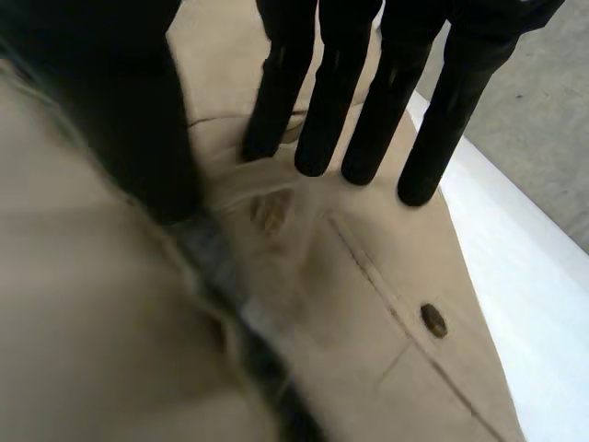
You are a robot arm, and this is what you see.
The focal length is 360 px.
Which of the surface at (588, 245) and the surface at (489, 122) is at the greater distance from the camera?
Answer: surface at (489, 122)
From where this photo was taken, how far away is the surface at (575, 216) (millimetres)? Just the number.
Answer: 522
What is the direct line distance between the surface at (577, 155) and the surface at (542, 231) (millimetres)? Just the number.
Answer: 139
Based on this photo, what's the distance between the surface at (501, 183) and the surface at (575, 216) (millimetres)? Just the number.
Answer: 109
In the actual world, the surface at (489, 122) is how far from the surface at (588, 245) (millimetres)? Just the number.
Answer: 246
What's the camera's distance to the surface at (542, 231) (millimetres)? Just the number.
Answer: 481
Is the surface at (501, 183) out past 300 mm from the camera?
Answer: Yes
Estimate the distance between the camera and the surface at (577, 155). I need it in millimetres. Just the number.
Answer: 519
